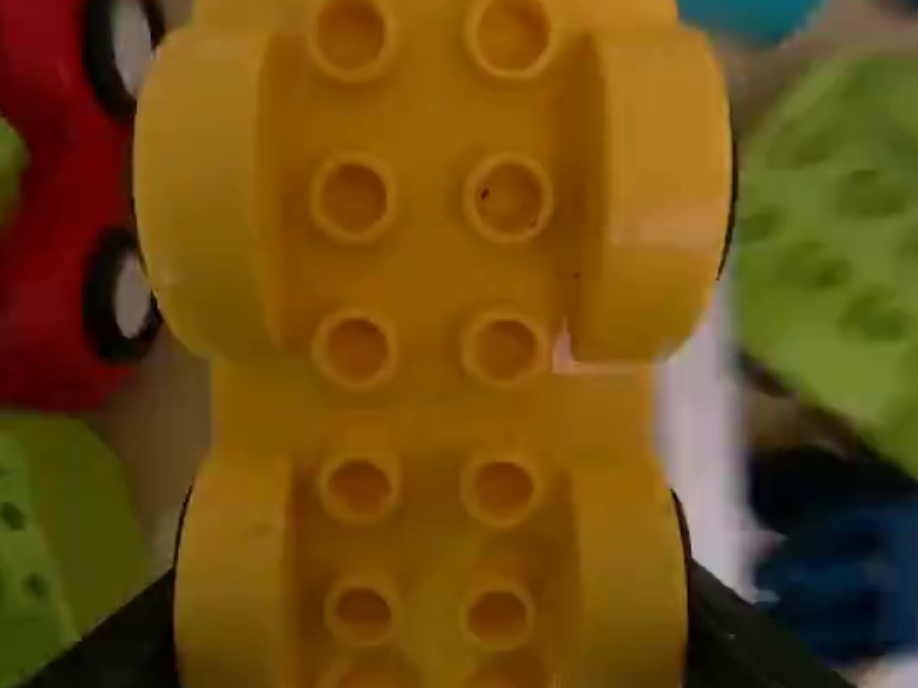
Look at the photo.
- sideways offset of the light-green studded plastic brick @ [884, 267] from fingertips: 0.08 m right
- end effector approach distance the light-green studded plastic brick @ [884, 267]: 0.04 m
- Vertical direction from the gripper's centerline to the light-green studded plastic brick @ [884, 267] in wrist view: up
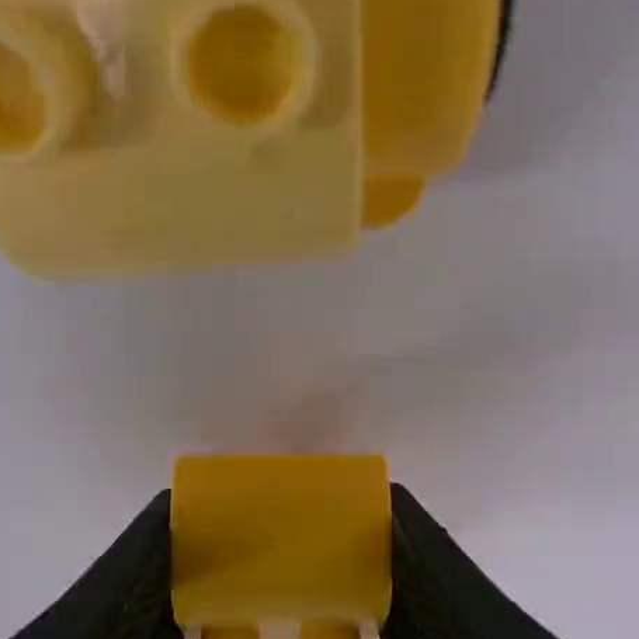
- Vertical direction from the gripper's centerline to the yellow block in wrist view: up
